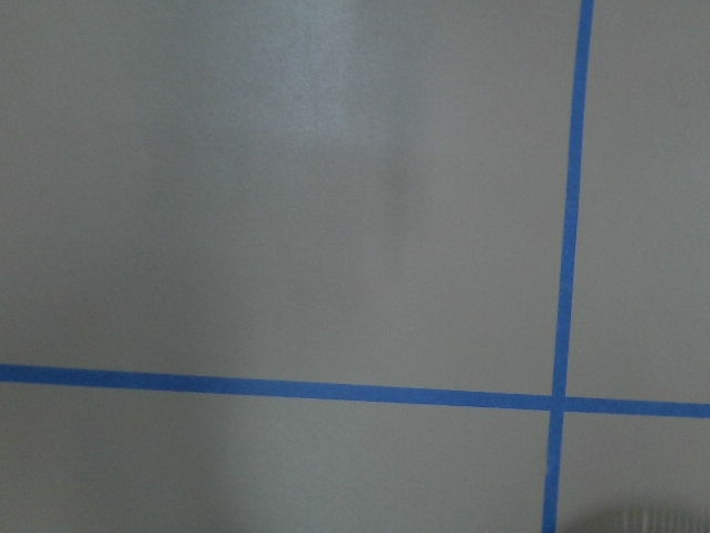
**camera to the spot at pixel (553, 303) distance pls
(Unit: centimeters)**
roughly 34.6 centimeters

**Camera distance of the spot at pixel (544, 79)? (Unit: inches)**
roughly 13.9 inches

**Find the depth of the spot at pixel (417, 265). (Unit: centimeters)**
roughly 33.2 centimeters

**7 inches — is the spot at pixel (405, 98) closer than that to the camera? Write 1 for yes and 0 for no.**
0

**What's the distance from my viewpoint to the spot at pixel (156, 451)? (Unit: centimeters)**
roughly 30.1 centimeters

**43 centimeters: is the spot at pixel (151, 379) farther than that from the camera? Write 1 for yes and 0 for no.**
0

